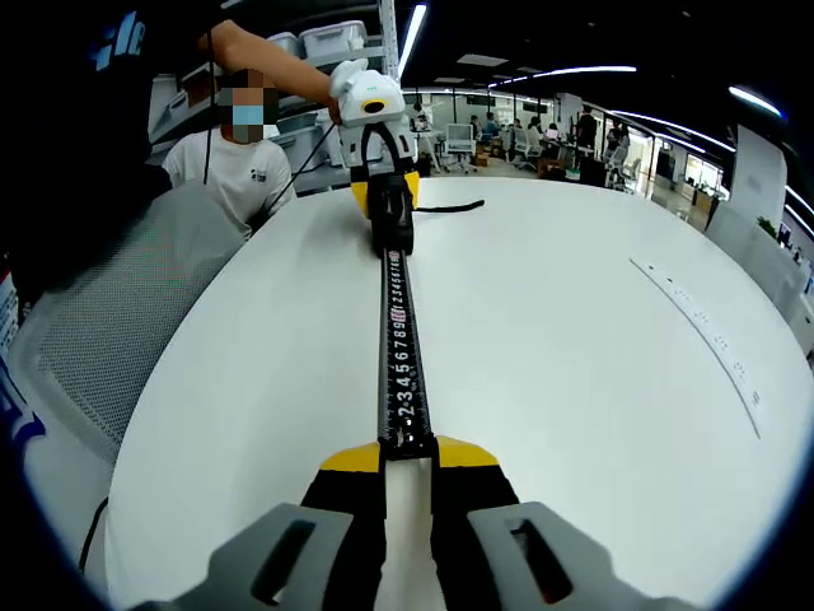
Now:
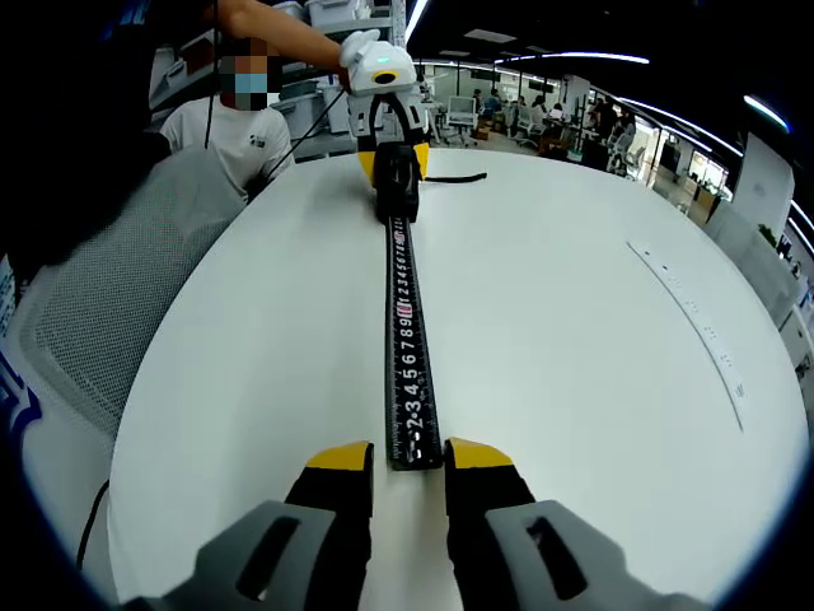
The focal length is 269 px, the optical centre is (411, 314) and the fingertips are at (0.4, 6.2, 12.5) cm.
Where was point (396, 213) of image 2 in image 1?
[391, 246]
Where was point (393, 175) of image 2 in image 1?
[385, 205]
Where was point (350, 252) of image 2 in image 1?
[347, 284]
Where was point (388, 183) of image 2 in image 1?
[381, 215]
